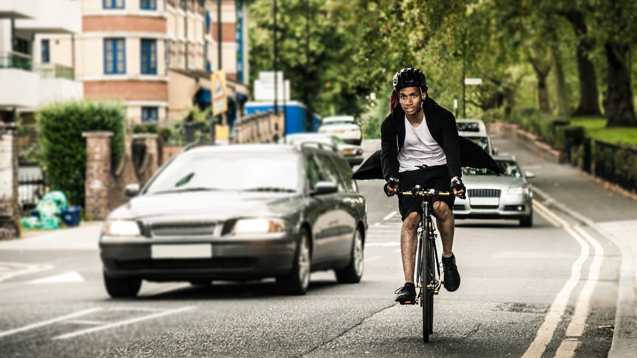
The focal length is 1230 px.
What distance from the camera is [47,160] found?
3712 centimetres

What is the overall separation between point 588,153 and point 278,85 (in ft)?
35.5

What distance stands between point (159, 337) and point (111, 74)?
54.3m

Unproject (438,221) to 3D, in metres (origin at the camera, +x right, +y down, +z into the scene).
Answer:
(0.42, 0.15, 4.36)

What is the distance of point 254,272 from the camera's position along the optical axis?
10414 millimetres

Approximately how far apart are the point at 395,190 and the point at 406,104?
30cm

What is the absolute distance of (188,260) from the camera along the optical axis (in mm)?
10508

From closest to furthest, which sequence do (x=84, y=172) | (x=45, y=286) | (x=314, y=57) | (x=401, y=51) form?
(x=401, y=51) < (x=314, y=57) < (x=45, y=286) < (x=84, y=172)

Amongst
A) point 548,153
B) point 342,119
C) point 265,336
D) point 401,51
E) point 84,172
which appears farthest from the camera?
point 548,153

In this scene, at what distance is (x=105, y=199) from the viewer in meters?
36.2

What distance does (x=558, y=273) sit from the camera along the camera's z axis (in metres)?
6.77

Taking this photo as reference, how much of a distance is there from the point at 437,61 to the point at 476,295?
383 centimetres

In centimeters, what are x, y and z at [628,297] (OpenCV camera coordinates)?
(246, 94, 976)

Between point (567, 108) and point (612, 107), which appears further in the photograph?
point (567, 108)

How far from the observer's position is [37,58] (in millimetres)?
54406

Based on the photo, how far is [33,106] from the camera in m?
46.9

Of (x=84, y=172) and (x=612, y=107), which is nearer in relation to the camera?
(x=84, y=172)

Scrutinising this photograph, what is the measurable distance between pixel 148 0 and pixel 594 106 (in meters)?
24.1

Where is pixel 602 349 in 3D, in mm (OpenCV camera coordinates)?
(1905, 1144, 8266)

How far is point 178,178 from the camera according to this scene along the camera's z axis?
8859 millimetres

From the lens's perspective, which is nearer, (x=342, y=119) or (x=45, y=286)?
(x=342, y=119)

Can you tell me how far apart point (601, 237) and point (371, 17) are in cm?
508

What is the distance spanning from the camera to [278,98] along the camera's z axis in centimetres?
5278
